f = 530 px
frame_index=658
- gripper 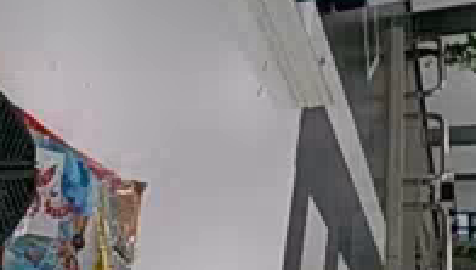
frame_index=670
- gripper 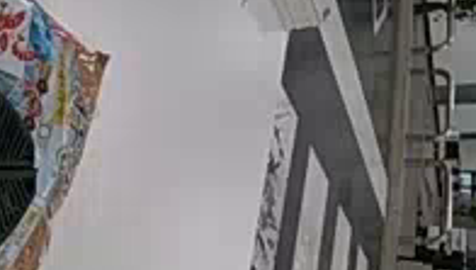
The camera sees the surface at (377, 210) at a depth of 20 feet.
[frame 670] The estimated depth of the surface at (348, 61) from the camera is 15 feet.
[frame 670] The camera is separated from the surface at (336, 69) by 14 feet.
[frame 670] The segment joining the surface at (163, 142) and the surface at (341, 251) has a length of 14 feet.
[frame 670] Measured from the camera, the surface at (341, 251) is 14 feet away.
